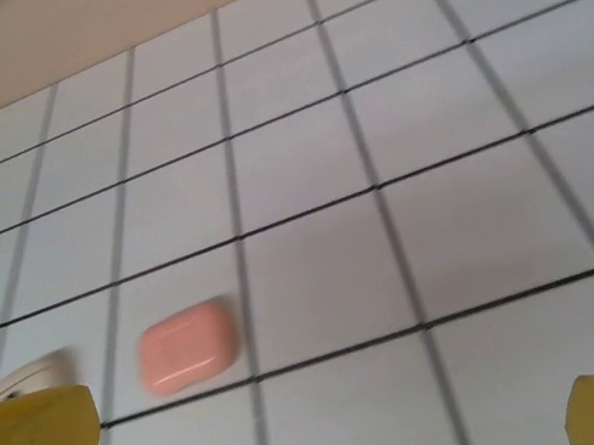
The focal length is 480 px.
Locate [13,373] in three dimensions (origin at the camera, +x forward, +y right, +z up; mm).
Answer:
(337, -197, -105)

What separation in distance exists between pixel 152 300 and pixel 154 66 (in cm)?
27.1

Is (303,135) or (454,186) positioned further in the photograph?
(303,135)

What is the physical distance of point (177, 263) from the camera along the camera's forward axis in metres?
0.341

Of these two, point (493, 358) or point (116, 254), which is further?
point (116, 254)

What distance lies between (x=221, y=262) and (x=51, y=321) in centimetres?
14.0

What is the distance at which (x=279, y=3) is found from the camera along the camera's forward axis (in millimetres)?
475

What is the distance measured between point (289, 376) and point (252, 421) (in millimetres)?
31

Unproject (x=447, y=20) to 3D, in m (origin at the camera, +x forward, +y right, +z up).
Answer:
(0.375, 0.119, 0.160)

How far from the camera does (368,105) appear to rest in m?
0.356

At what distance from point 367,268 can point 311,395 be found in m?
0.080

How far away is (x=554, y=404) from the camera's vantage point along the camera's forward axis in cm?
21.2

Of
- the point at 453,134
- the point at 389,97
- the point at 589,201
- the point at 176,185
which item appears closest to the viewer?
the point at 589,201

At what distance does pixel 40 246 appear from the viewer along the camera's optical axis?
40.7 cm

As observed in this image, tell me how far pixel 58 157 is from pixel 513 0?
16.57 inches

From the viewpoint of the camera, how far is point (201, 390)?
0.280 metres

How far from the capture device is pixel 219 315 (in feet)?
0.930

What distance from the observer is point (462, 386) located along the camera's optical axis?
0.756 ft

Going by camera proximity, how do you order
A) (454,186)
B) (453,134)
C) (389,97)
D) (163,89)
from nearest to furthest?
1. (454,186)
2. (453,134)
3. (389,97)
4. (163,89)

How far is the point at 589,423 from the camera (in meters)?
0.082

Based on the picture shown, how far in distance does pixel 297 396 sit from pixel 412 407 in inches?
2.45

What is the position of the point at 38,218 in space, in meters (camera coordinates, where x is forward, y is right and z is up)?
(0.431, -0.228, 0.004)

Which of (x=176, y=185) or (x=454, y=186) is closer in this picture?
(x=454, y=186)
